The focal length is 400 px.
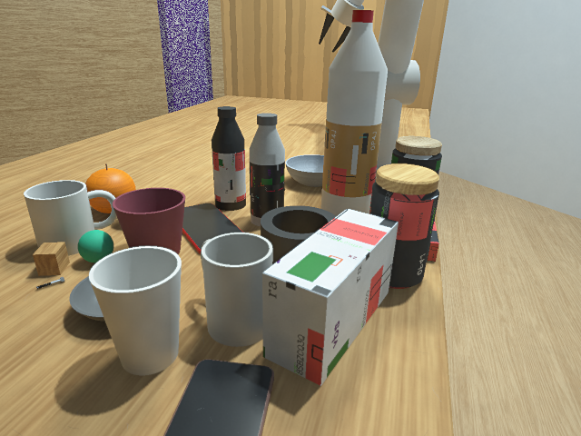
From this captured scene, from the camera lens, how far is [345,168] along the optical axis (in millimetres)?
636

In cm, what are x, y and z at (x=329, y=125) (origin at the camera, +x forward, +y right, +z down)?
(63.3, 6.0, -14.4)

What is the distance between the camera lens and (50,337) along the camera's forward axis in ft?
1.320

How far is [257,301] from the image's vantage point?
38.2 cm

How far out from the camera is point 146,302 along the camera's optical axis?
322mm

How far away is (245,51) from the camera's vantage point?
1.810 metres

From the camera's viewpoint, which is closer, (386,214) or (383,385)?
(383,385)

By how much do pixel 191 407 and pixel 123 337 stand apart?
81mm

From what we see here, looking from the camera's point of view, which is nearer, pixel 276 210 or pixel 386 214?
pixel 386 214

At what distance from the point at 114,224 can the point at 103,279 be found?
1.005 ft

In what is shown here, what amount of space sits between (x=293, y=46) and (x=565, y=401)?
63.95 inches

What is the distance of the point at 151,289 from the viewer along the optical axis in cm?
31.8

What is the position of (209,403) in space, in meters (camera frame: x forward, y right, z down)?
(0.325, -0.065, 0.149)

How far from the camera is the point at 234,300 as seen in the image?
1.224ft

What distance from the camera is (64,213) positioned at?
1.718ft

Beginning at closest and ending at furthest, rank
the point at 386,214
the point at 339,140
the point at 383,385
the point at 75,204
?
the point at 383,385
the point at 386,214
the point at 75,204
the point at 339,140

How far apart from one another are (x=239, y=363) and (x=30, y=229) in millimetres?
443

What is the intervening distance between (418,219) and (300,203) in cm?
30.8

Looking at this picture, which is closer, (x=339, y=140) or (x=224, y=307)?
(x=224, y=307)

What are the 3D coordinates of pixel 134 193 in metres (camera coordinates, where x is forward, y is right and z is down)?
(0.554, -0.213, -0.034)

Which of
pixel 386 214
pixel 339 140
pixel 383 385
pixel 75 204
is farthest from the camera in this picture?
pixel 339 140

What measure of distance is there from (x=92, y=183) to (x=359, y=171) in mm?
419

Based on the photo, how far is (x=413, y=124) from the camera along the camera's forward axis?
4.556 feet
